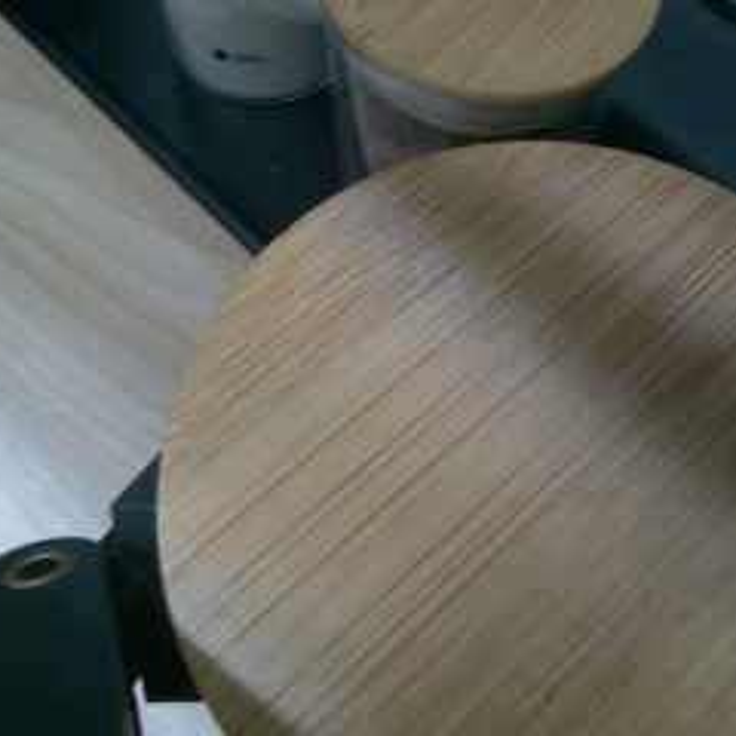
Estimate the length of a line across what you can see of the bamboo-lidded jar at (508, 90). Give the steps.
Physical size ≈ 5.5 cm
Endpoints: (335, 90), (602, 90)
Size in pixels = 602 - 335 = 267 px
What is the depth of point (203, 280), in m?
0.209
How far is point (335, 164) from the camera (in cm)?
21.3
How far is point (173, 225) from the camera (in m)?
0.215
